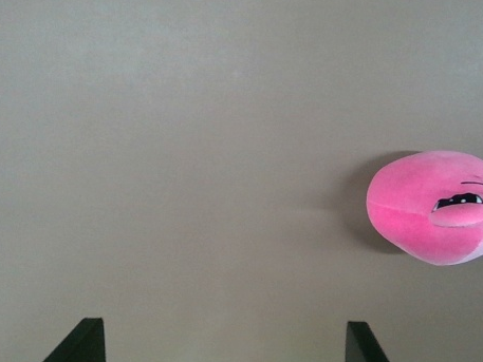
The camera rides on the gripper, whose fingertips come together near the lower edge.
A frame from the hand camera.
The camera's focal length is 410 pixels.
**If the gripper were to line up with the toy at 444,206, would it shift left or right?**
Confirmed: right.

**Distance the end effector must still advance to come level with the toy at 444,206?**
276 millimetres ahead.

